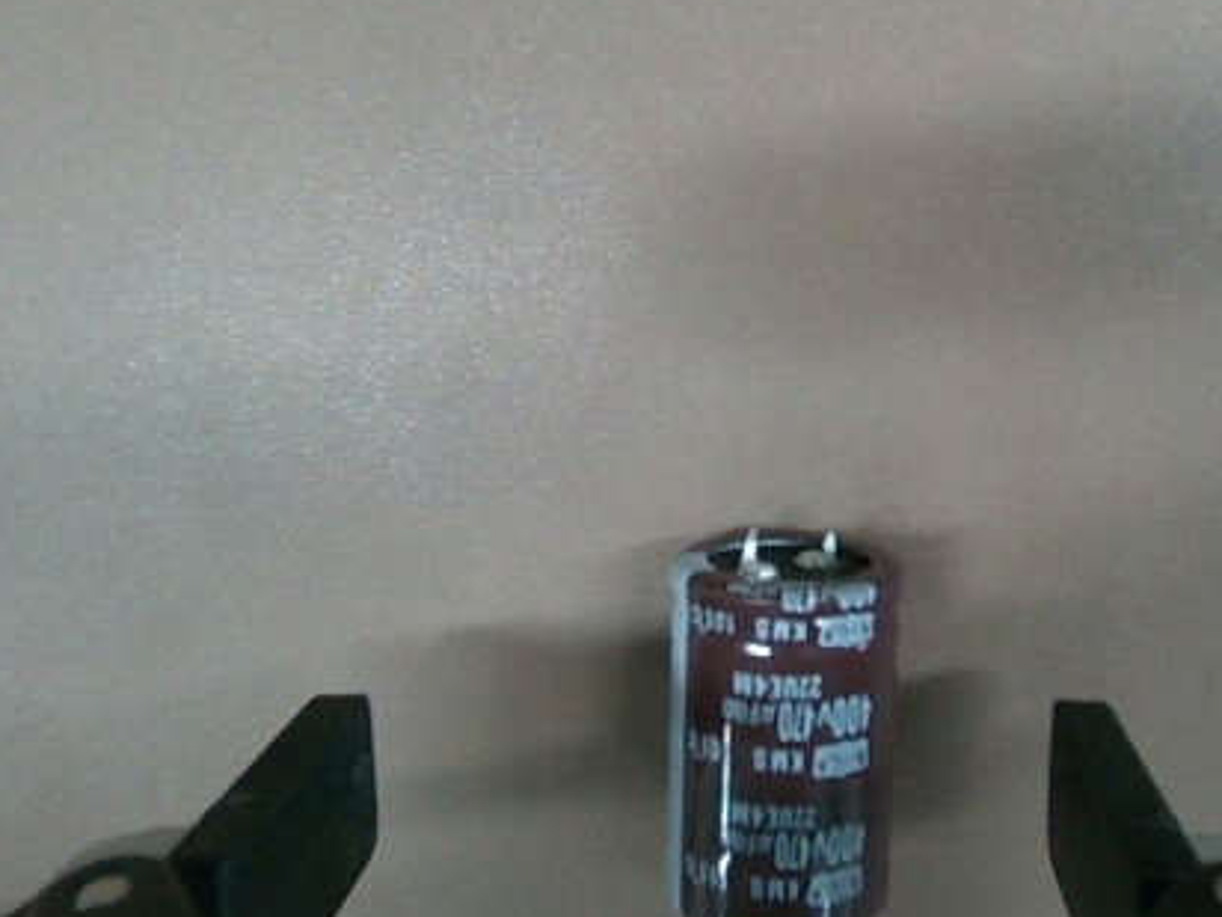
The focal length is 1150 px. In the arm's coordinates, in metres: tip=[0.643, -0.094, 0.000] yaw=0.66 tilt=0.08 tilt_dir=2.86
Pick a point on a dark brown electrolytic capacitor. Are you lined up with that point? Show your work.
Dark brown electrolytic capacitor: at (781, 749)
Going straight down, the gripper lands at: (711, 761)
Offset right in the picture: about 0.011 m
Offset up in the picture: about 0.011 m
Picture right, in the arm's axes = (cos(yaw), sin(yaw)) = (cos(0.66), sin(0.66)) = (0.790, 0.613)
Picture up, in the arm's axes = (-sin(yaw), cos(yaw)) = (-0.613, 0.790)
Move = offset right * picture right + offset up * picture up = 0.011 * (0.790, 0.613) + 0.011 * (-0.613, 0.790) = (0.002, 0.015) m
Goal = tip + move = (0.643, -0.094) + (0.002, 0.015) = (0.645, -0.079) m
Distance to move = sqrt(0.002^2 + 0.015^2) = 0.015 m
Lined up (within 0.02 m)? 0.015 < 0.02, so yes
